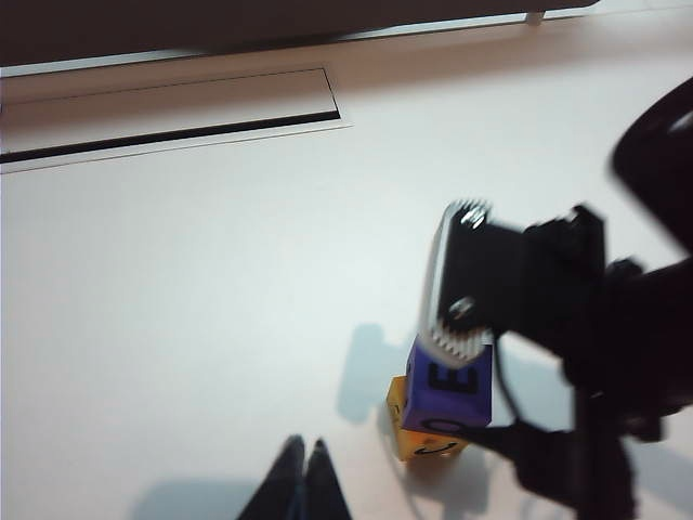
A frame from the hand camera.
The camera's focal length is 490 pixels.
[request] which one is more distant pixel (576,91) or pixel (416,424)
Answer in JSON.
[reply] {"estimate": "pixel (576,91)"}
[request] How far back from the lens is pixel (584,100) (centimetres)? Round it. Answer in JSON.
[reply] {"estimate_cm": 64}
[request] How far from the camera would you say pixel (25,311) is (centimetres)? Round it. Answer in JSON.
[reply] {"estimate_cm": 44}
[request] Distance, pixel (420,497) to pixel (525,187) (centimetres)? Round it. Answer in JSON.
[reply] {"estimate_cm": 34}
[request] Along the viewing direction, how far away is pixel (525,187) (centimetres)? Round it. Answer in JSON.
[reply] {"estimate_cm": 55}
